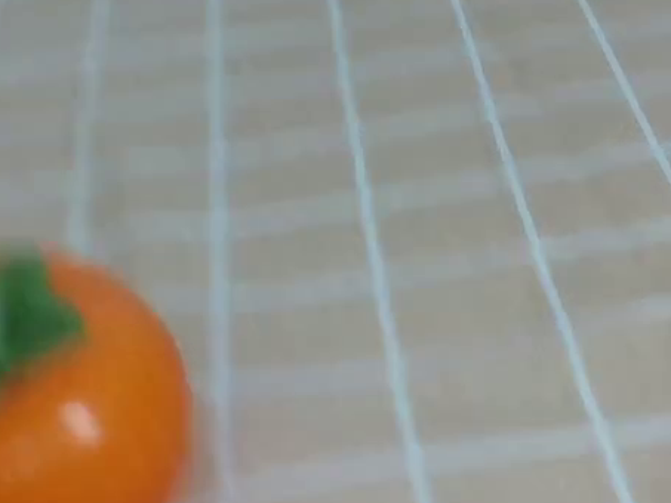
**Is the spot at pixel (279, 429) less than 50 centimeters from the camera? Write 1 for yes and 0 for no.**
1

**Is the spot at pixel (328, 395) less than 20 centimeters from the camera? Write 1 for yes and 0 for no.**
0

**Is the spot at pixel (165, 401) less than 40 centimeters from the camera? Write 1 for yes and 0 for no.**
1

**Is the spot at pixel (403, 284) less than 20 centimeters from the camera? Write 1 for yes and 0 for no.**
0

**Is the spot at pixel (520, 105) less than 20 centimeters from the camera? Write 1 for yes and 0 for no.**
0

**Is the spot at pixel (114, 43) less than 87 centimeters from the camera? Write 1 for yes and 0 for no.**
1

